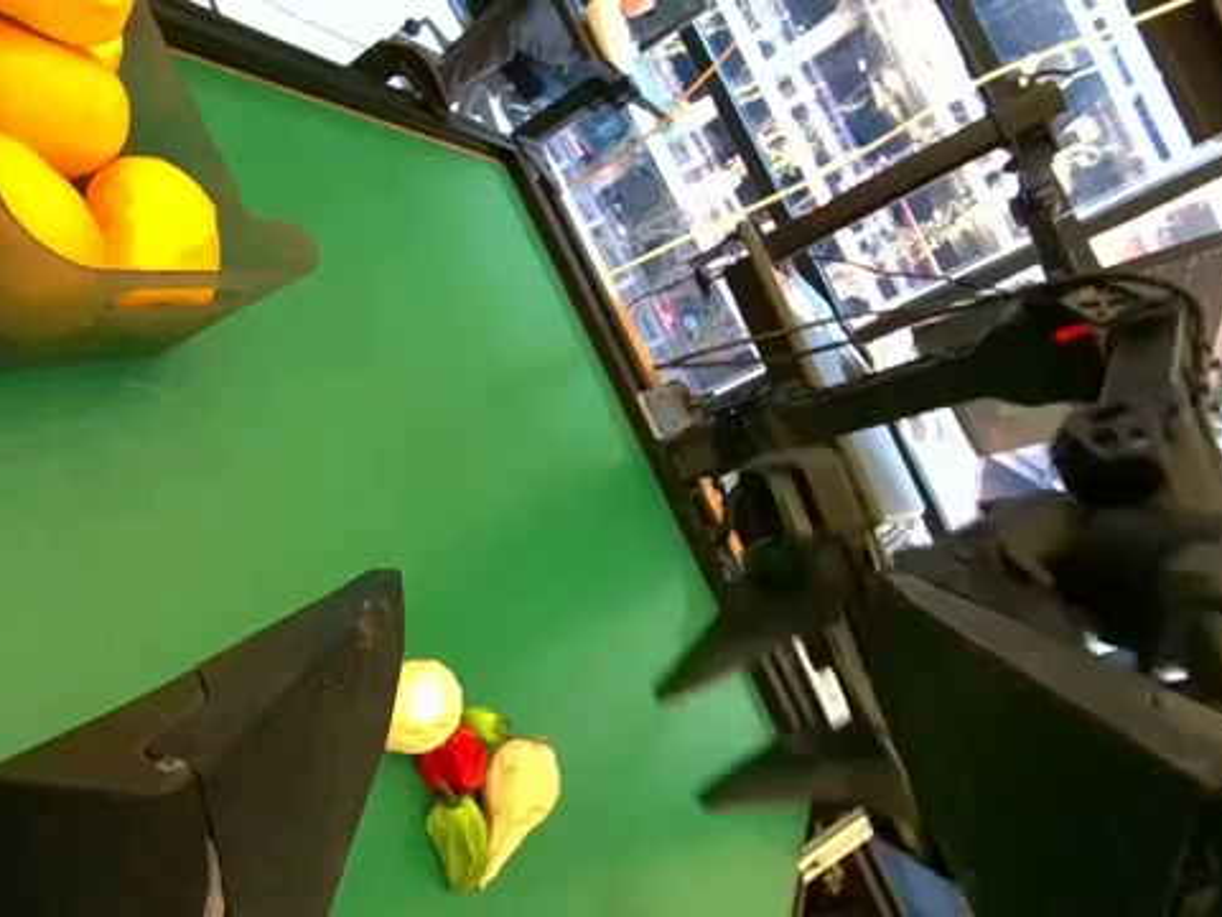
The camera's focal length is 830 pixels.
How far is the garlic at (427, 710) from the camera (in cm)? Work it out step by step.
Real size: about 3.9 cm
Opposite edges: (419, 752), (437, 662)
Apparent size = sqrt((437 - 419)^2 + (752 - 662)^2) = 92 px
Depth = focal length * real size / apparent size = 830 * 3.9 / 92 = 35.2 cm
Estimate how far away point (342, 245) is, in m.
0.510
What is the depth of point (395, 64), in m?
0.652
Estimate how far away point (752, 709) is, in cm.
77.4
